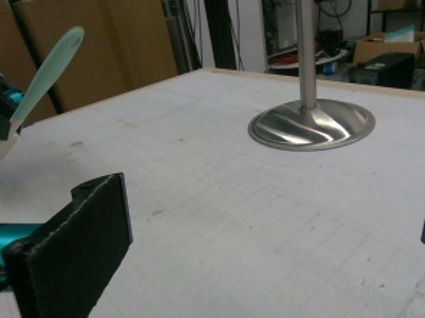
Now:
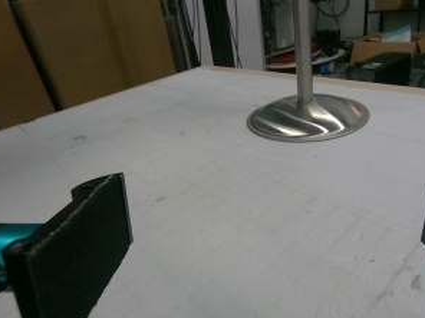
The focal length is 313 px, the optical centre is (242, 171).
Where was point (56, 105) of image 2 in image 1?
[58, 108]
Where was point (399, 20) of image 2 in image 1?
[403, 20]
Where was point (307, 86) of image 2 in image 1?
[311, 91]
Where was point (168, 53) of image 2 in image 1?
[170, 54]
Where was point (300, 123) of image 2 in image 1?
[303, 131]
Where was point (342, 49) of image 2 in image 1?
[344, 49]
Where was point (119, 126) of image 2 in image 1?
[117, 132]
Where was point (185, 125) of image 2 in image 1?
[185, 131]
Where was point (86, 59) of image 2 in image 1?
[87, 60]
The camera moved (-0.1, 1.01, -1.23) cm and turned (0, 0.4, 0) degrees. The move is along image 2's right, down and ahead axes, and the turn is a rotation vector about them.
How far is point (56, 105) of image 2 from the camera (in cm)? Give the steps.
Match in image 1: (58, 108)
Lens distortion: small
With the camera's turn undone = (58, 108) rotated by (0, -0.4, 0) degrees = (55, 108)
Parallax in y = 108 - 105 = 3 px, too small to triangulate
Depth by eye ≈ 151.7 cm
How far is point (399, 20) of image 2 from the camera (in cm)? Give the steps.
Match in image 1: (403, 20)
Lens distortion: small
With the camera's turn undone = (403, 20) rotated by (0, -0.4, 0) degrees = (400, 21)
Parallax in x = 400 - 399 = 1 px, too small to triangulate
Depth by eye ≈ 288.1 cm
